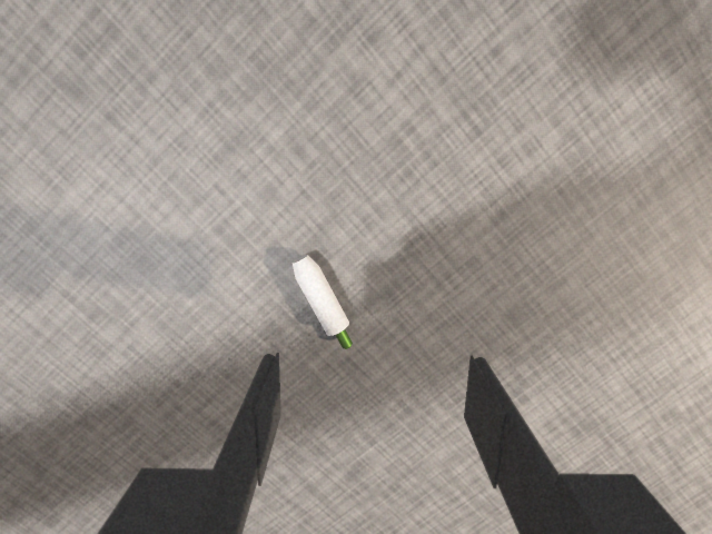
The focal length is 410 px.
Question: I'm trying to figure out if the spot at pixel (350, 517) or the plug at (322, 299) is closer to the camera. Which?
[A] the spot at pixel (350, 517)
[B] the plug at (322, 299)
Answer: B

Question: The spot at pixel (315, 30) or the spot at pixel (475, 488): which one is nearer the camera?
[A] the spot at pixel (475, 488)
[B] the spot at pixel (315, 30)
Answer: B

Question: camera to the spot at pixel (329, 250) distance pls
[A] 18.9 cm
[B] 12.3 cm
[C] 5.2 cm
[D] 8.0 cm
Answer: A

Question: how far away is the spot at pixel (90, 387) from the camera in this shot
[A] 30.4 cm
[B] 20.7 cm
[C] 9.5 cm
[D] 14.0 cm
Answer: B

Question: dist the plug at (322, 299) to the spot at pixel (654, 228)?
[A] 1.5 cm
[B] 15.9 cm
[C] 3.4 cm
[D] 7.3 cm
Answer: B

